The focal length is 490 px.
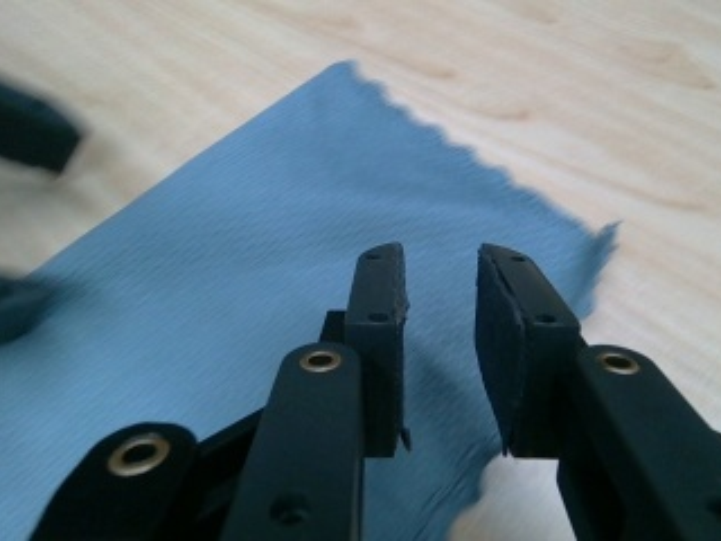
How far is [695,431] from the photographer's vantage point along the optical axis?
5.3cm

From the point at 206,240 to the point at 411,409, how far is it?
77 mm

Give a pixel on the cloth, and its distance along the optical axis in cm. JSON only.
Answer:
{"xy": [203, 294], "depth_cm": 13.7}

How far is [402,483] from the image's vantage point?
110mm

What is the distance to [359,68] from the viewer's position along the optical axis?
0.18 m

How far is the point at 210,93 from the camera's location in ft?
0.59

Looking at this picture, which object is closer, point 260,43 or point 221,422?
point 221,422

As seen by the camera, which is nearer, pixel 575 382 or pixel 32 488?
pixel 575 382

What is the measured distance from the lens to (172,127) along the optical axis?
0.17 meters

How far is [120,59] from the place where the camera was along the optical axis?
0.19 m

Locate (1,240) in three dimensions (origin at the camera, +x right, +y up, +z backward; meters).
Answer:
(-0.103, 0.009, -0.149)

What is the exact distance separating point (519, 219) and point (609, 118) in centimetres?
6.0

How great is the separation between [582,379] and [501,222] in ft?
0.29

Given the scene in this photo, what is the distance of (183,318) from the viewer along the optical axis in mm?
133

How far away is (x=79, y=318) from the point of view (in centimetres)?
13.2

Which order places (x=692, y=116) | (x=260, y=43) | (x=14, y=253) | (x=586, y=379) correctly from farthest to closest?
(x=260, y=43), (x=692, y=116), (x=14, y=253), (x=586, y=379)

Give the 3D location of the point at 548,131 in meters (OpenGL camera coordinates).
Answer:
(0.066, 0.048, -0.166)

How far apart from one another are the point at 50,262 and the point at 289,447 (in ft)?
0.37
